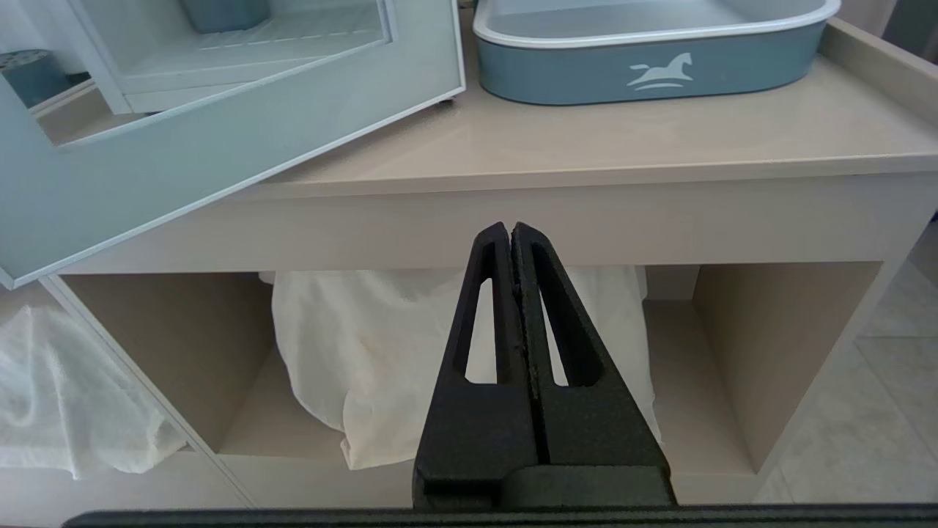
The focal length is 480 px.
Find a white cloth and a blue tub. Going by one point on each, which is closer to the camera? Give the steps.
White cloth: pixel (83, 426), depth ~ 77.1 cm
Blue tub: pixel (571, 52), depth ~ 42.1 cm
Comparison: 42.1 < 77.1
Answer: blue tub
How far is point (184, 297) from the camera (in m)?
0.69
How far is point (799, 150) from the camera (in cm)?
35.5
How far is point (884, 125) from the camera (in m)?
0.37
